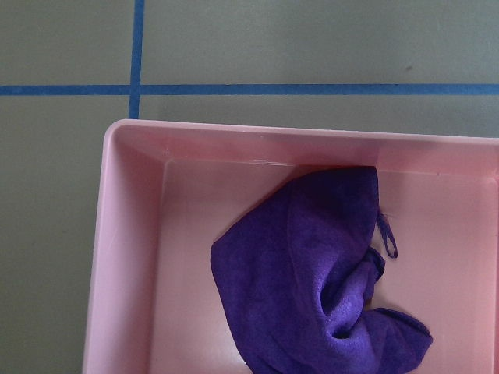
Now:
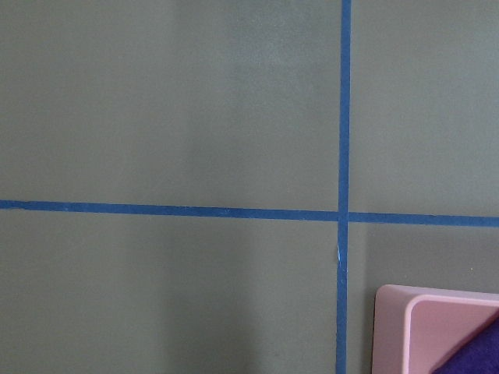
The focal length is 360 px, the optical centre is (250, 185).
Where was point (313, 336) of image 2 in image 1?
hidden
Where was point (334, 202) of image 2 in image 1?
[127, 76]
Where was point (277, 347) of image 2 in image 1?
[65, 224]
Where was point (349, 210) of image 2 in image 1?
[141, 83]
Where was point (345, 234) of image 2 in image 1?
[136, 108]
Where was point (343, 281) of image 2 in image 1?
hidden
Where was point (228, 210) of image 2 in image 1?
[21, 88]
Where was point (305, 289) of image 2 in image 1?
[94, 165]
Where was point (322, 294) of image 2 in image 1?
hidden
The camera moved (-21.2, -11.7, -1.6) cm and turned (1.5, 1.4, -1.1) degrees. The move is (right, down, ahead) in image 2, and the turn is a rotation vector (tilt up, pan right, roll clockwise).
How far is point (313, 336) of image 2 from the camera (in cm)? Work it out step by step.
Same point in image 1: hidden, so can't triangulate
Depth ≈ 35.6 cm
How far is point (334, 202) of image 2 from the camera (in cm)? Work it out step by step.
Same point in image 1: (127, 76)
Lens distortion: small
With the camera's turn undone = (127, 76) rotated by (-1.5, -1.4, 1.1) degrees = (120, 83)
Parallax in x = 120 - 334 = -214 px
Pixels from centre = 120 - 250 = -130 px
Depth = (focal length * move right - pixels from centre * move ahead) / parallax = (360 * (-21.2) - (-130) * (-1.6)) / (-214) = (-7632 - 208) / (-214) = -7840 / (-214) = 36.6 cm
